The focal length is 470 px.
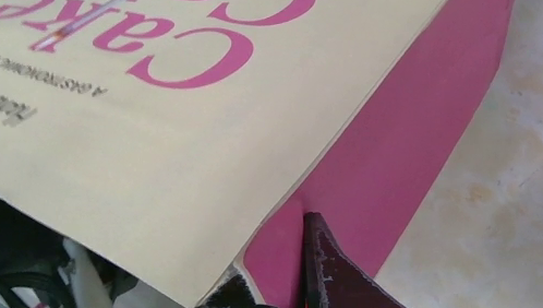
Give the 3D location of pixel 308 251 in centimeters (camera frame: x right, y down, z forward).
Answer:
(0.9, 2.3, 11.0)

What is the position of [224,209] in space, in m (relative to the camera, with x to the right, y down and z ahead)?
(-0.010, 0.012, 0.102)

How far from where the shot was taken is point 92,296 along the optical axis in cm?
18.3

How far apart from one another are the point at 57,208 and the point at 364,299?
7.2 cm

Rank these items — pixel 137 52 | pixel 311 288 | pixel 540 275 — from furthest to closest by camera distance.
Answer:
pixel 540 275 > pixel 137 52 > pixel 311 288

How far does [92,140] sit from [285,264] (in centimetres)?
6.2

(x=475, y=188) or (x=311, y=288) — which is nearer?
(x=311, y=288)

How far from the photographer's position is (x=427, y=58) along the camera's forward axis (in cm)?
15.5

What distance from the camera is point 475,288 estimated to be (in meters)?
0.301

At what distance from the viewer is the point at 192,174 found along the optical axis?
109 millimetres

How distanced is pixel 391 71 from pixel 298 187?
4.8 centimetres

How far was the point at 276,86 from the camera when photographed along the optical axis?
12.9 centimetres

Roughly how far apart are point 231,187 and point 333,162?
0.028m

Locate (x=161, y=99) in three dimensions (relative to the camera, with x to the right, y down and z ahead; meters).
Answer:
(-0.029, -0.015, 0.132)

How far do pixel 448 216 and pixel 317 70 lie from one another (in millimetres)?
221

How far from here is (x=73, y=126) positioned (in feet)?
0.428

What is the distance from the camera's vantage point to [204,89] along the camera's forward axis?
5.19 inches

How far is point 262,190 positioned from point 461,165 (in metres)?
0.246

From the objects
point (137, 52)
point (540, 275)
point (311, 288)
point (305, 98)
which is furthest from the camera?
point (540, 275)

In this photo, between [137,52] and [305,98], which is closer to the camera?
[305,98]

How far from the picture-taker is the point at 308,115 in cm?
12.0

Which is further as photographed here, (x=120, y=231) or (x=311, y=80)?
(x=311, y=80)

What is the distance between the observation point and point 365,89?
0.125 meters
